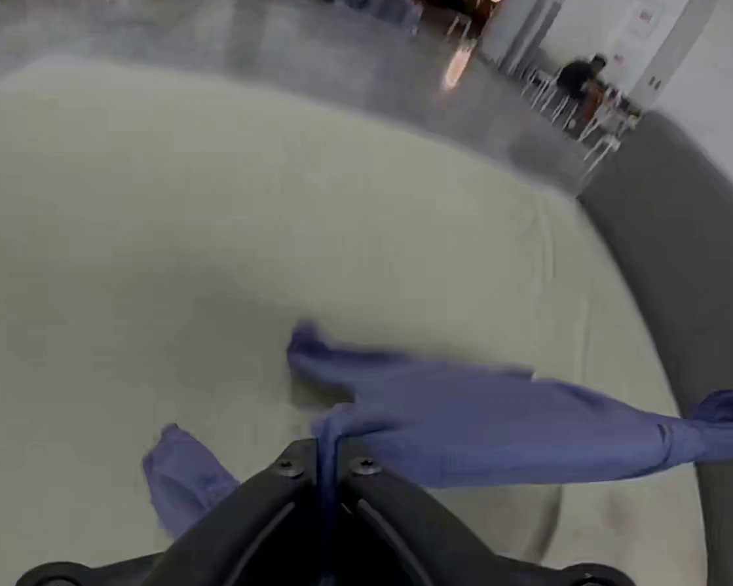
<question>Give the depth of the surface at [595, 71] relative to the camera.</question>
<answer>It's about 3816 mm away.</answer>
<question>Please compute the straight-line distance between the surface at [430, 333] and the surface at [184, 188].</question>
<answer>Looks like 485 mm.</answer>
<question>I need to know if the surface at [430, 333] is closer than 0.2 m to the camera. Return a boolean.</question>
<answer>false</answer>
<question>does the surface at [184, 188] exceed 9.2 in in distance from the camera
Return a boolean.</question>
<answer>true</answer>
